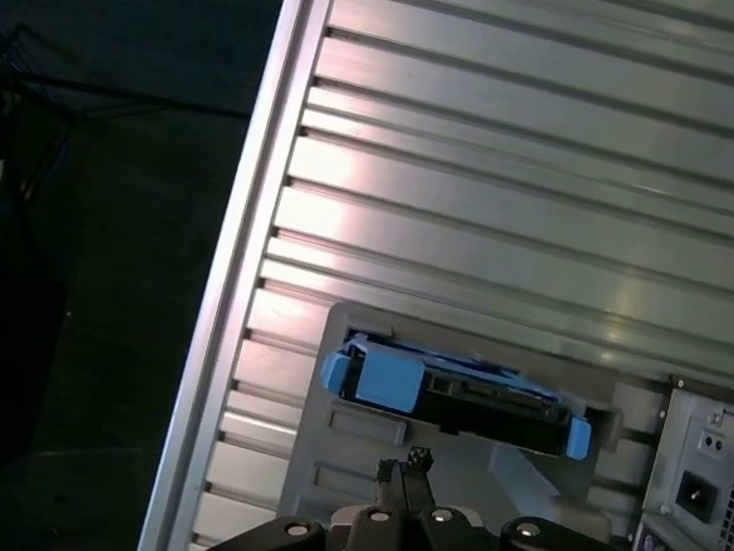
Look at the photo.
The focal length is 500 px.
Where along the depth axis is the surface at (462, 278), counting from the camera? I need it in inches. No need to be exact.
15 inches
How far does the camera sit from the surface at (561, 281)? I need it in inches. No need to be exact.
15 inches
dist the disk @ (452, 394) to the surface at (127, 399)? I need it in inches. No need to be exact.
46 inches
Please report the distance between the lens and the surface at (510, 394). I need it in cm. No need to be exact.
22 centimetres
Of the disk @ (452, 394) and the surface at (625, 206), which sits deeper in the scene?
The surface at (625, 206)
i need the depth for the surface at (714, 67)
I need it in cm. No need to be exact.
37 centimetres
